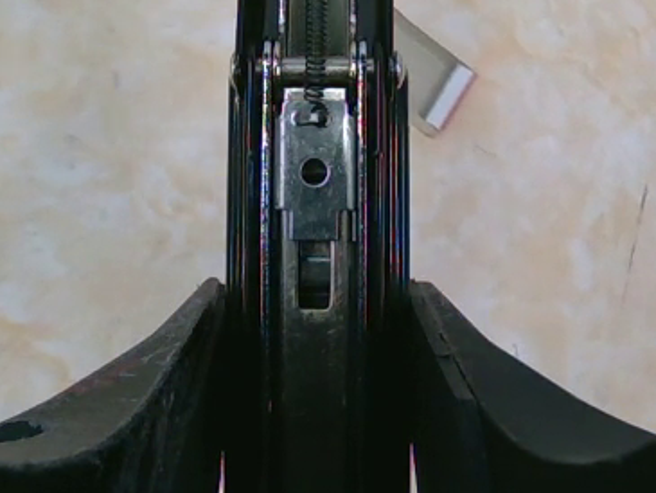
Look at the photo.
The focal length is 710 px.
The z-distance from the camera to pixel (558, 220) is 34.2 centimeters.
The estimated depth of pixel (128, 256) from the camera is 27.6 centimeters.
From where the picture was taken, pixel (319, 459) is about 12.2 centimeters away.
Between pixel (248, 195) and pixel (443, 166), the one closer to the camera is pixel (248, 195).
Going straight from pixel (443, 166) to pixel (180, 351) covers 24.2 centimeters.
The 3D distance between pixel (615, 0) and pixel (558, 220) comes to 13.4 centimeters.
